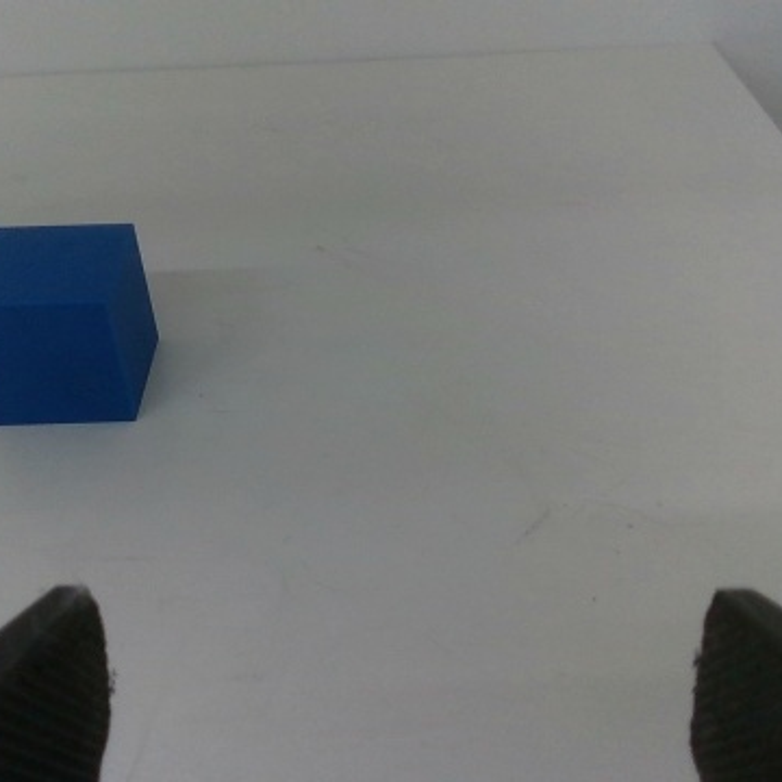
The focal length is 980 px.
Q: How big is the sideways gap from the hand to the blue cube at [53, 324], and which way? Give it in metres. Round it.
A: Left: 0.10 metres
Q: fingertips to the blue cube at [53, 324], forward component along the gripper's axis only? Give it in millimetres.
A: 208 millimetres
